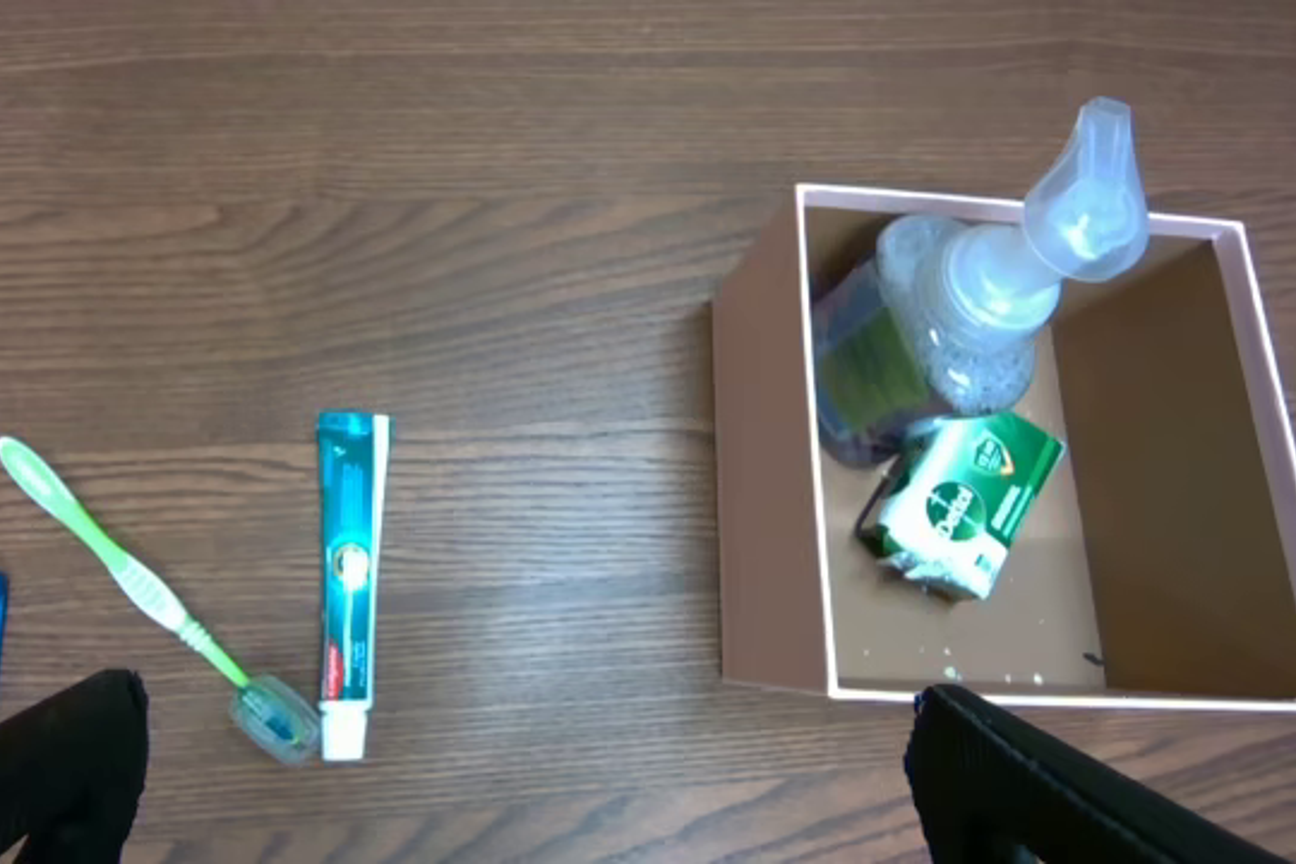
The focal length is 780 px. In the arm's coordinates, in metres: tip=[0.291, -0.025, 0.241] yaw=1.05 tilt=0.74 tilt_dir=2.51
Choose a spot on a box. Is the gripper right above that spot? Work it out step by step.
Box: at (1136, 615)
Where the gripper would land: (469, 672)
Gap right in the picture ≈ 0.296 m
Gap up in the picture ≈ 0.025 m
Picture right, in the arm's axes = (cos(yaw), sin(yaw)) = (cos(1.05), sin(1.05)) = (0.498, 0.867)
Picture up, in the arm's axes = (-sin(yaw), cos(yaw)) = (-0.867, 0.498)
Move = gap right × picture right + gap up × picture up = 0.296 × (0.498, 0.867) + 0.025 × (-0.867, 0.498) = (0.126, 0.269) m
New position = tip + move = (0.291, -0.025) + (0.126, 0.269) = (0.417, 0.244) m
Length of the move = √(0.126² + 0.269²) = 0.297 m
Lined up (within 0.02 m)? 0.297 ≥ 0.02, so no
